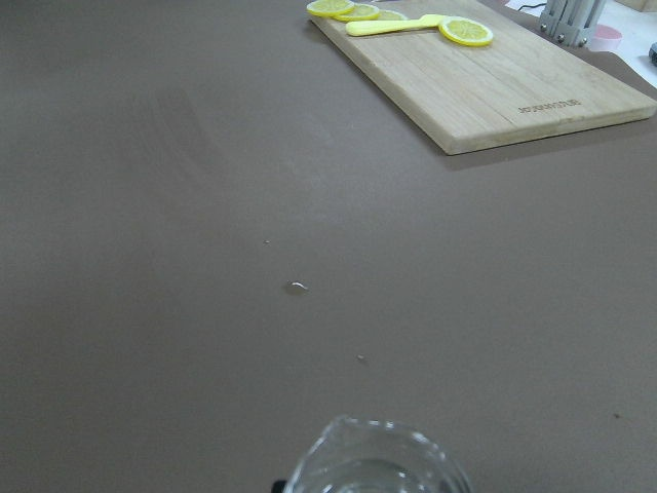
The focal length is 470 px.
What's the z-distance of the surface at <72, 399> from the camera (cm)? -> 21.7 cm
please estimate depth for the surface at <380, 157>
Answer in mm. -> 382 mm
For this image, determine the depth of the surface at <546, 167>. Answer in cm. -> 38.8 cm
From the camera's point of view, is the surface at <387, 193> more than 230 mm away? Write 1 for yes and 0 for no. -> 1
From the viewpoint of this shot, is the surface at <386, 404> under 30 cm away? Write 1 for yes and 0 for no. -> 1
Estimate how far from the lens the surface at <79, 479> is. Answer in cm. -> 19.3 cm
